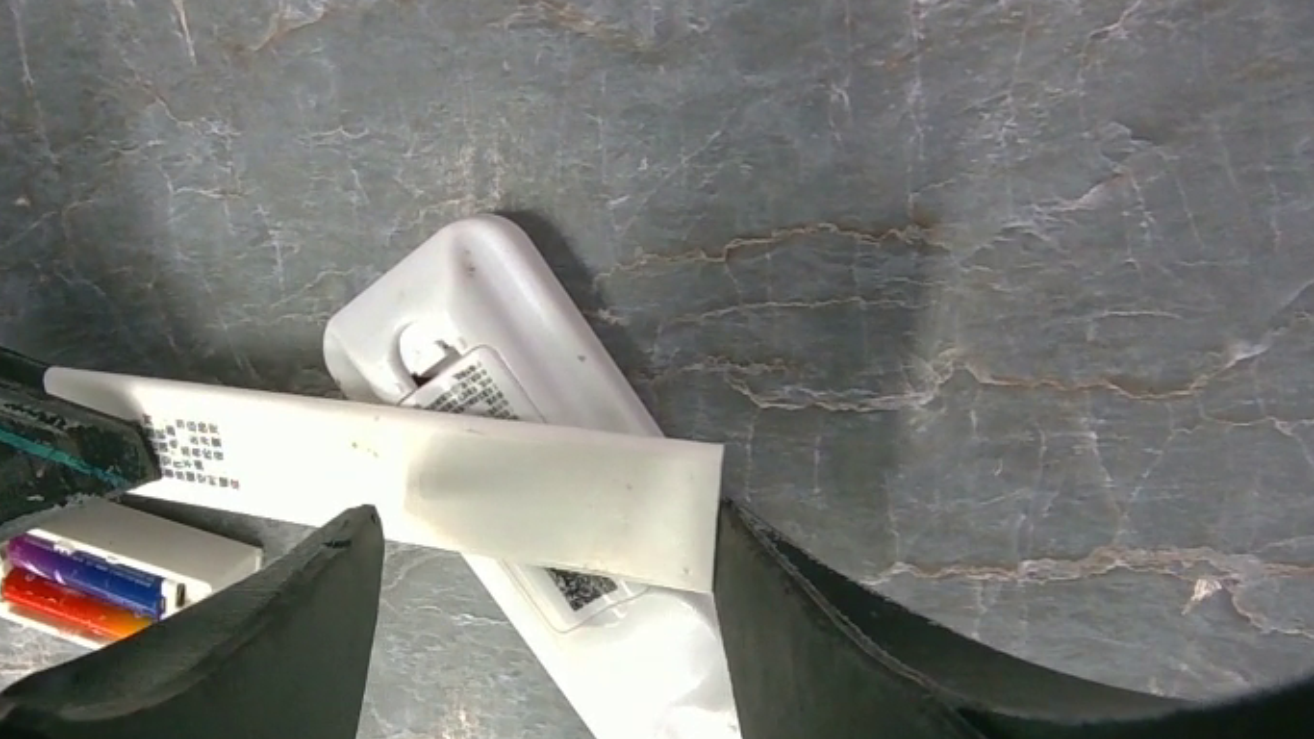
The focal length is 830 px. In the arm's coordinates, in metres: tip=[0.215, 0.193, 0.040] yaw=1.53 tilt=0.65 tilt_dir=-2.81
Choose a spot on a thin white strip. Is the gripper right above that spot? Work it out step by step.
Thin white strip: at (506, 491)
Going straight down, the gripper lands at: (549, 516)
Offset right in the picture ≈ -0.009 m
Offset up in the picture ≈ 0.003 m
Picture right, in the arm's axes = (cos(yaw), sin(yaw)) = (cos(1.53), sin(1.53)) = (0.041, 0.999)
Picture up, in the arm's axes = (-sin(yaw), cos(yaw)) = (-0.999, 0.041)
Move = offset right × picture right + offset up × picture up = -0.009 × (0.041, 0.999) + 0.003 × (-0.999, 0.041) = (-0.003, -0.009) m
Goal = tip + move = (0.215, 0.193) + (-0.003, -0.009) = (0.212, 0.184) m
Length of the move = √((-0.003)² + (-0.009)²) = 0.009 m
Lined up (within 0.02 m)? 0.009 < 0.02, so yes
